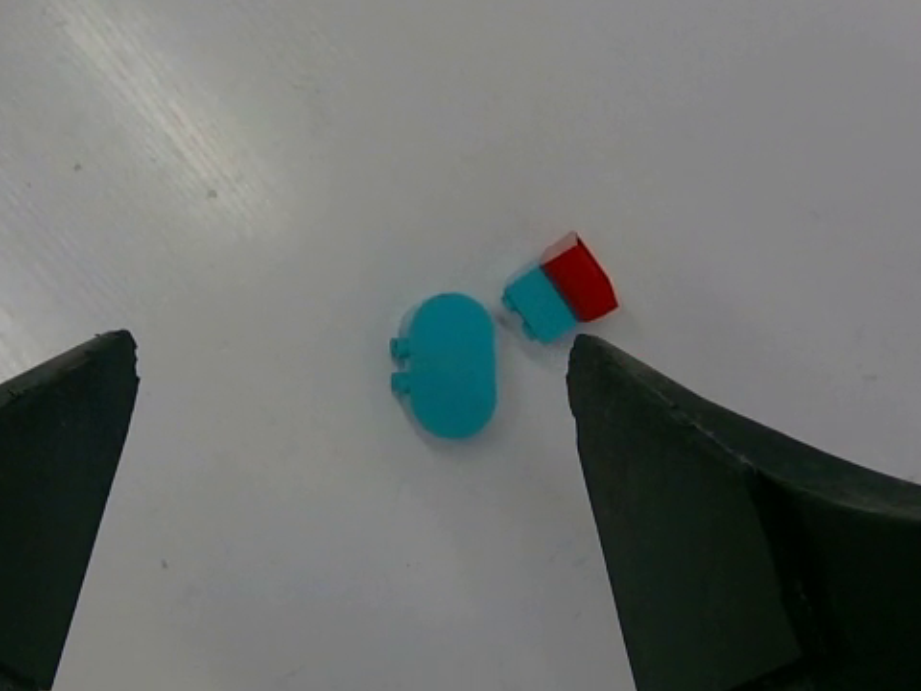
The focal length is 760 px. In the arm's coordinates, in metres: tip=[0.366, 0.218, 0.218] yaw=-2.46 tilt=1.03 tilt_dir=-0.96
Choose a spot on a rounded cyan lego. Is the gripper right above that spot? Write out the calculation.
Rounded cyan lego: at (451, 365)
Where the gripper would land: (319, 361)
Gap right in the image: about 0.056 m
Gap up in the image: about -0.002 m
Image right, in the arm's axes = (cos(yaw), sin(yaw)) = (cos(-2.46), sin(-2.46)) = (-0.777, -0.630)
Image up, in the arm's axes = (-sin(yaw), cos(yaw)) = (0.630, -0.777)
Move = gap right * image right + gap up * image up = 0.056 * (-0.777, -0.630) + (-0.002) * (0.630, -0.777) = (-0.045, -0.034) m
Target = tip + move = (0.366, 0.218) + (-0.045, -0.034) = (0.321, 0.184) m
Distance to move = sqrt((-0.045)^2 + (-0.034)^2) = 0.056 m
Lined up (within 0.02 m)? 0.056 >= 0.02, so no
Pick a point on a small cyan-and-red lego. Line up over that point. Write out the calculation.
Small cyan-and-red lego: at (563, 292)
Where the gripper would land: (319, 361)
Gap right in the image: about 0.104 m
Gap up in the image: about 0.030 m
Image right, in the arm's axes = (cos(yaw), sin(yaw)) = (cos(-2.46), sin(-2.46)) = (-0.777, -0.630)
Image up, in the arm's axes = (-sin(yaw), cos(yaw)) = (0.630, -0.777)
Move = gap right * image right + gap up * image up = 0.104 * (-0.777, -0.630) + 0.030 * (0.630, -0.777) = (-0.062, -0.089) m
Target = tip + move = (0.366, 0.218) + (-0.062, -0.089) = (0.304, 0.129) m
Distance to move = sqrt((-0.062)^2 + (-0.089)^2) = 0.108 m
Lined up already (within 0.02 m)? 0.108 >= 0.02, so no
